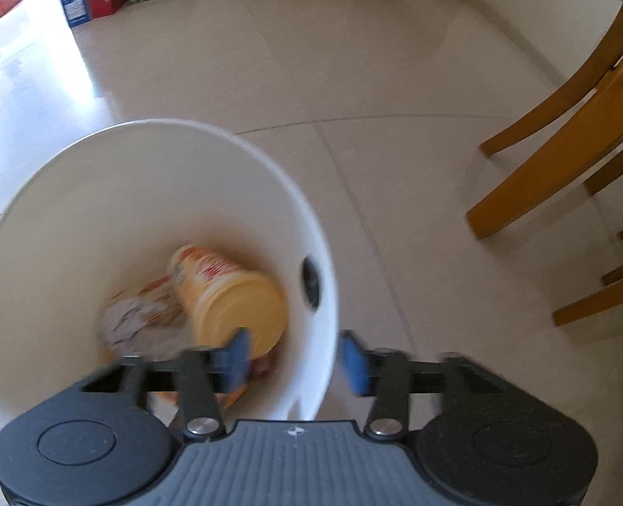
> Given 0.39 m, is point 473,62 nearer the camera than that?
No
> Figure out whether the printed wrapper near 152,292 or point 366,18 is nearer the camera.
I'd say the printed wrapper near 152,292.
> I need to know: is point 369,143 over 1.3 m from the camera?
No
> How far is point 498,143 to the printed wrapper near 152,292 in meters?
That's roughly 0.722 m.
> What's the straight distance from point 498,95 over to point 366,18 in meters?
About 0.497 m, straight-line.
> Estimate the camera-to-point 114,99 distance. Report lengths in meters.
Around 0.497 m.
